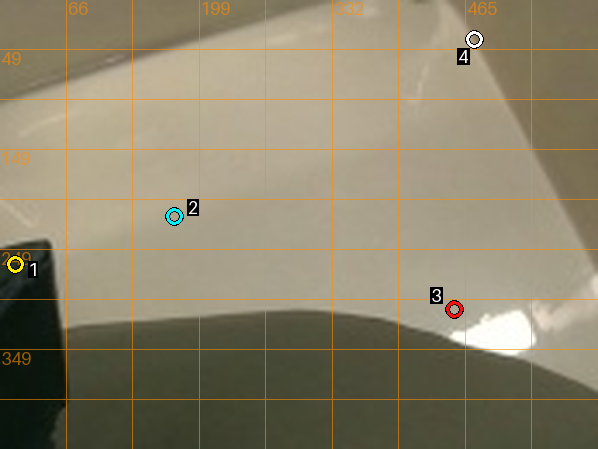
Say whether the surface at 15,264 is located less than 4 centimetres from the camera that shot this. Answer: nope
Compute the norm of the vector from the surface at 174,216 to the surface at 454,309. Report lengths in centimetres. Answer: about 8.7 centimetres
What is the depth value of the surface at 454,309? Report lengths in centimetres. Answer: about 21.2 centimetres
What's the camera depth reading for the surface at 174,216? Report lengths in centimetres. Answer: about 22.7 centimetres
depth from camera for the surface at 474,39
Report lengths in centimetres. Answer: about 24.2 centimetres
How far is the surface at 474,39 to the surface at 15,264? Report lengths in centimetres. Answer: about 19.1 centimetres
